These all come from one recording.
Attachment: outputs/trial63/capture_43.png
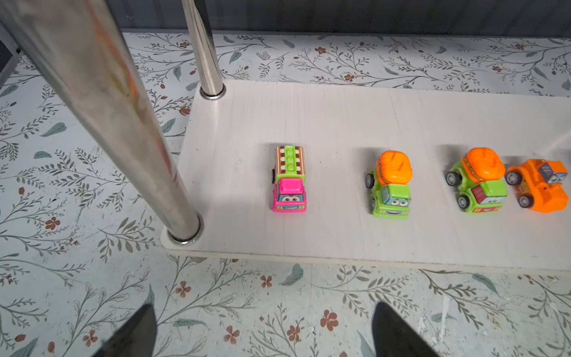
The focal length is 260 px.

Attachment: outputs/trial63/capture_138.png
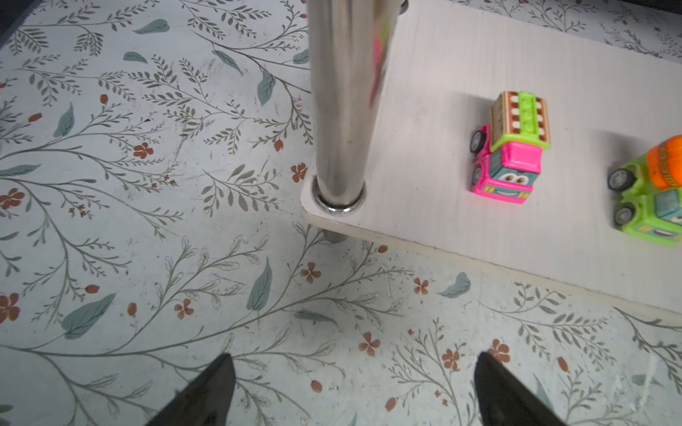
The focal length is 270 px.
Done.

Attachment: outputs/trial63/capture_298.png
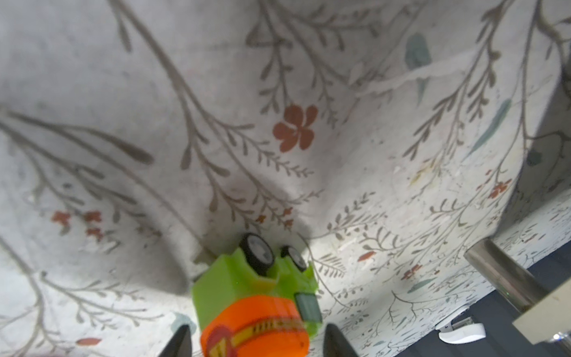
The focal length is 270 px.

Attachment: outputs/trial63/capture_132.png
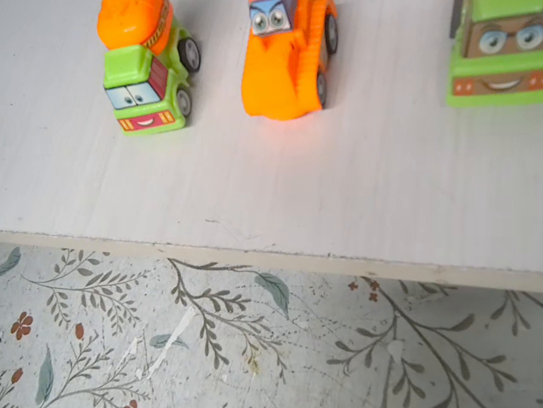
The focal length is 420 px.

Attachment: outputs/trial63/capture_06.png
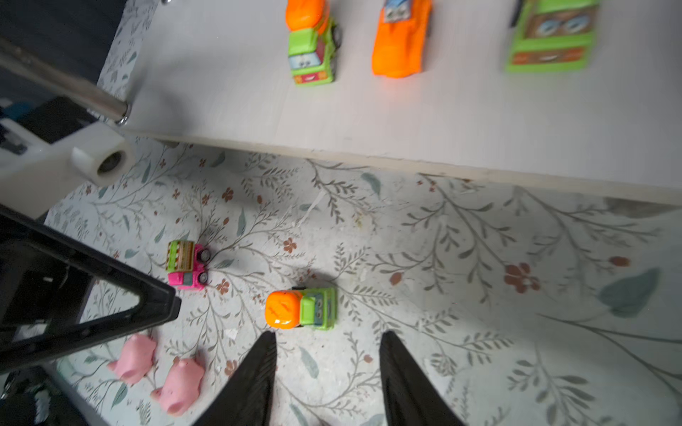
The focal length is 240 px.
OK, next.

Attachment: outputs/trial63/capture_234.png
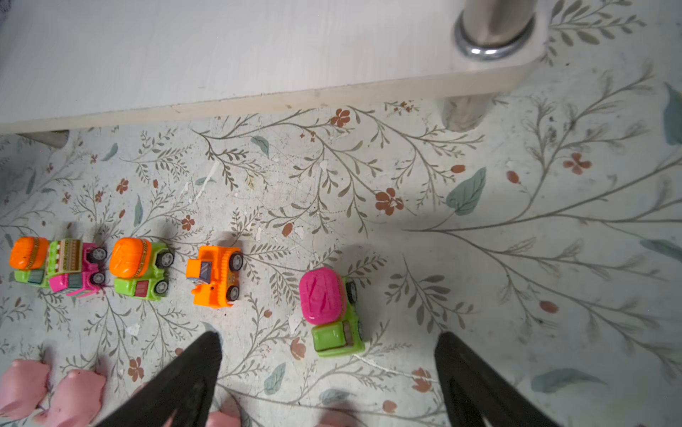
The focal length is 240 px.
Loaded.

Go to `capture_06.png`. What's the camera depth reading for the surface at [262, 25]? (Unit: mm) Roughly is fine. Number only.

216

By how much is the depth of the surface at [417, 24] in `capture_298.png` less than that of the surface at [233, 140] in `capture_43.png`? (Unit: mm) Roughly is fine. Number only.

202

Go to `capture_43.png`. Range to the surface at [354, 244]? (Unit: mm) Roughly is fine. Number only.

235

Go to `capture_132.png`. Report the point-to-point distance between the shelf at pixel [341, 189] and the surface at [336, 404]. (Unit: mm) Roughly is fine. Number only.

92

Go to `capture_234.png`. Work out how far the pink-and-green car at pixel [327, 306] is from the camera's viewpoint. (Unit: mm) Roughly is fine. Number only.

135

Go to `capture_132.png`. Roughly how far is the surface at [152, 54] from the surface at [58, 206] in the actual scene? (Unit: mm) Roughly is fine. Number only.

79

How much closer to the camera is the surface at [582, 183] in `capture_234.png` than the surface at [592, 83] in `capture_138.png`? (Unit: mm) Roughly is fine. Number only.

57

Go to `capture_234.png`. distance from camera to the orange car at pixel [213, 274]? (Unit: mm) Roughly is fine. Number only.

177

